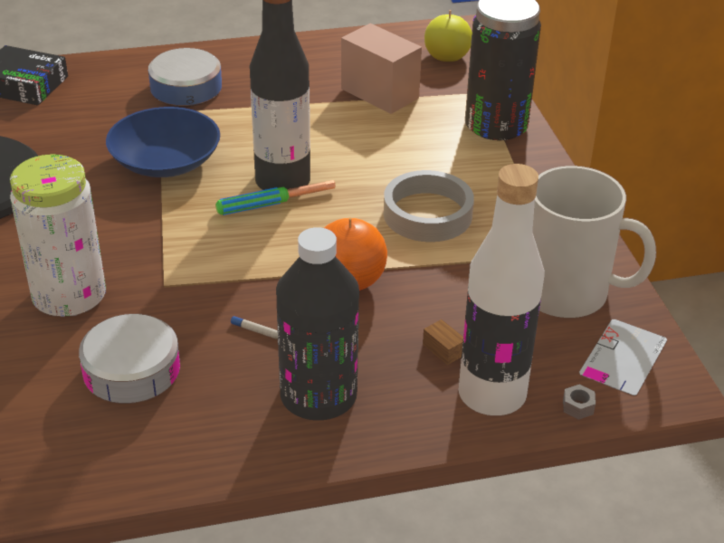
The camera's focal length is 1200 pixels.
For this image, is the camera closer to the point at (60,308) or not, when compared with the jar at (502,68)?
Yes.

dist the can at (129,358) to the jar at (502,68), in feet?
1.7

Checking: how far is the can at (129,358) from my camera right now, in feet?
3.4

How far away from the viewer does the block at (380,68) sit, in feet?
4.5

